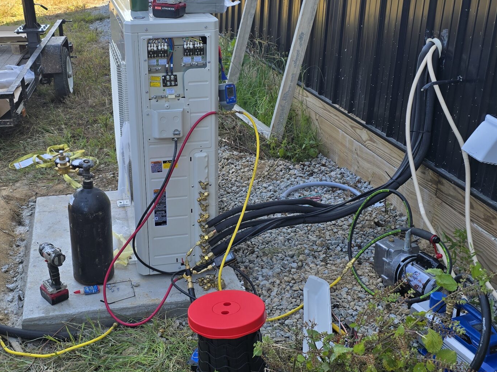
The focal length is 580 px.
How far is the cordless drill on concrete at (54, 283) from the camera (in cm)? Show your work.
Edge pixels: (49, 242), (55, 304)
Actual size ≈ 32.6 cm
Size in the image = √((55 - 49)² + (304 - 242)²) = 62 px
Depth = focal length × actual size / size in the image = 580 × 32.6 / 62 = 305.0 cm
